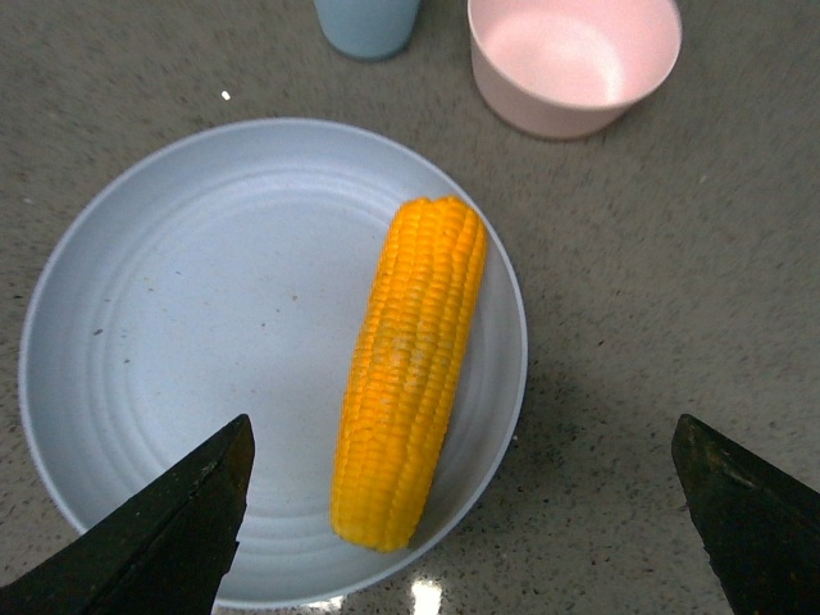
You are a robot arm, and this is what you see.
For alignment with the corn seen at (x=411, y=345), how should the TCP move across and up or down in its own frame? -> Left: 0.008m / down: 0.045m.
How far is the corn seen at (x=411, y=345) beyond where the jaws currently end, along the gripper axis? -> Approximately 0.098m.
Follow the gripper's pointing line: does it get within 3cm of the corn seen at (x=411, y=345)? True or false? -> false
